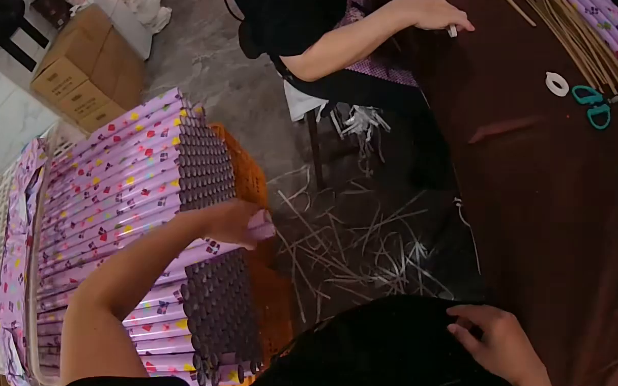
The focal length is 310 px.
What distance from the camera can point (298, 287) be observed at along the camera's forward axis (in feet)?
3.76

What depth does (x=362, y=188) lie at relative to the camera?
4.072 feet

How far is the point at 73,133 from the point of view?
0.70 metres

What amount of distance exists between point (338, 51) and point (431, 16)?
6.93 inches

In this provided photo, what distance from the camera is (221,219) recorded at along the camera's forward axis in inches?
17.29

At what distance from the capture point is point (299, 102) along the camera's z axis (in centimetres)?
88.1

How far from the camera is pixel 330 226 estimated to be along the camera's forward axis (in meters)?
1.23

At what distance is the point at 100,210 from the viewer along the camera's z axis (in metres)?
0.63

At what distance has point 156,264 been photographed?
1.112ft

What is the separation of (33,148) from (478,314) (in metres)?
0.95

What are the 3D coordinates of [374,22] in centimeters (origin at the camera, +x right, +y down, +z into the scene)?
(11.4, -29.1, 46.6)

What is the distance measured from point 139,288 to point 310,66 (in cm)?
44.4

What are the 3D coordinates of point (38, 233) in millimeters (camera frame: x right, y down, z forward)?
(-571, 73, 472)

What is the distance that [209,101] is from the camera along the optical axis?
5.620ft

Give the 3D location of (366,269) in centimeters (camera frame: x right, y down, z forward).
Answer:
(21.2, 27.7, 111.0)
